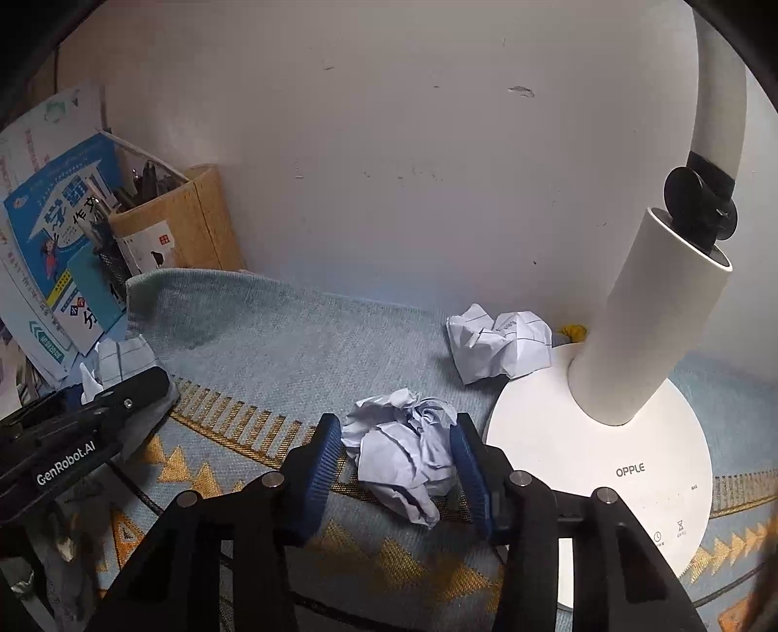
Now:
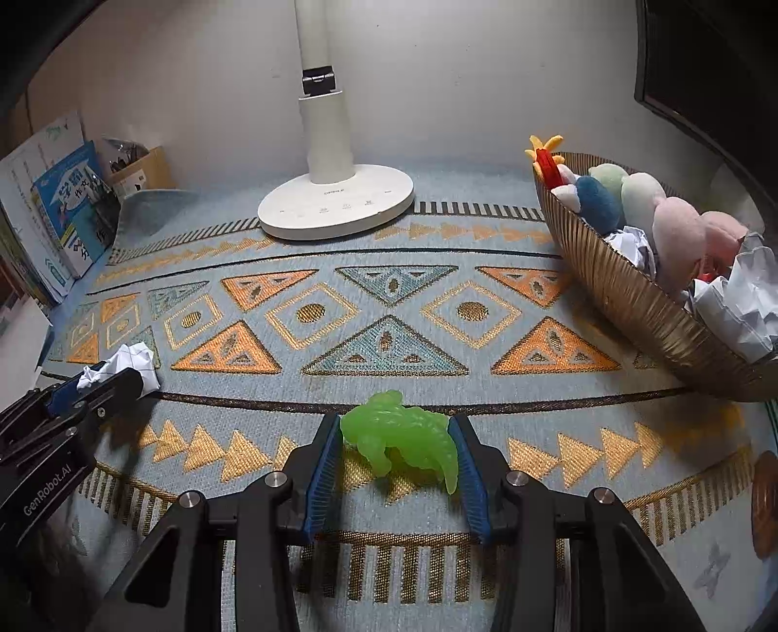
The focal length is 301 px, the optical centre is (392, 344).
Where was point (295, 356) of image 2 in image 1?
out of view
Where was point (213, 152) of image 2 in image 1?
[331, 211]
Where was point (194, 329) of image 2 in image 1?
out of view
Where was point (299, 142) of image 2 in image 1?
[537, 262]
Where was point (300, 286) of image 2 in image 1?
out of view
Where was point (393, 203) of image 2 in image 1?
[700, 531]
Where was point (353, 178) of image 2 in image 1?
[641, 415]
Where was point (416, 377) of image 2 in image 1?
out of view
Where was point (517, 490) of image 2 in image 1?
on the gripper
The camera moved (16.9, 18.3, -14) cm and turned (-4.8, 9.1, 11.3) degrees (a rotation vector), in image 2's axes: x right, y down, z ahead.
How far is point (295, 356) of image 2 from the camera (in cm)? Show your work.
Match in image 1: out of view, so can't triangulate
Depth ≈ 16.5 cm
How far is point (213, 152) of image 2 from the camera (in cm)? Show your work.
Match in image 1: (331, 211)
Lens distortion: too large to triangulate
Depth ≈ 30.1 cm
